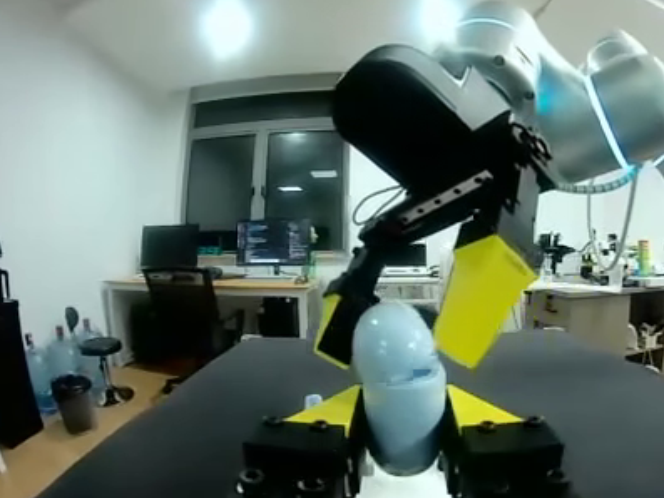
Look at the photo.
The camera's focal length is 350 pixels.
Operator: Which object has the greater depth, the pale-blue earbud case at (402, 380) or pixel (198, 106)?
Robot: Pixel (198, 106)
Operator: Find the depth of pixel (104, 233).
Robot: 2.18 meters
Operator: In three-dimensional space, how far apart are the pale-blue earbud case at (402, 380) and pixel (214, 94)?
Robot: 3.35 meters
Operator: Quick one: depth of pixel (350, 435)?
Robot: 0.10 meters
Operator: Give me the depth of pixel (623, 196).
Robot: 2.27 meters
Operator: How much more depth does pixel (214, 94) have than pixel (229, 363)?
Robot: 2.35 meters
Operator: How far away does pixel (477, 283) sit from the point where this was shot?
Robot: 0.10 meters
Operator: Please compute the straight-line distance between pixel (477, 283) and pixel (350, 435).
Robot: 0.06 meters
